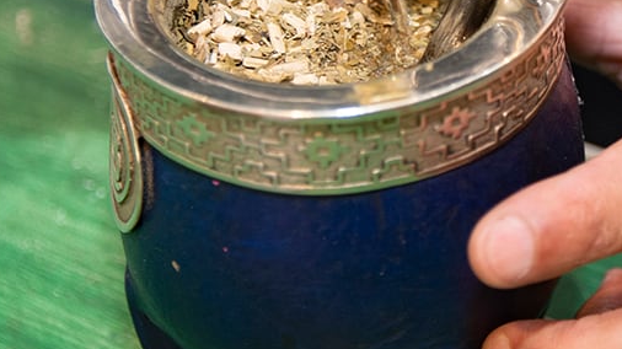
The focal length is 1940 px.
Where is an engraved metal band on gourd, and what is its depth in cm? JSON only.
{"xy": [346, 137], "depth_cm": 35.6}
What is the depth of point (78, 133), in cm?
52.0
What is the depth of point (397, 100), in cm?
35.5
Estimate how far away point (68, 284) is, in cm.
46.8
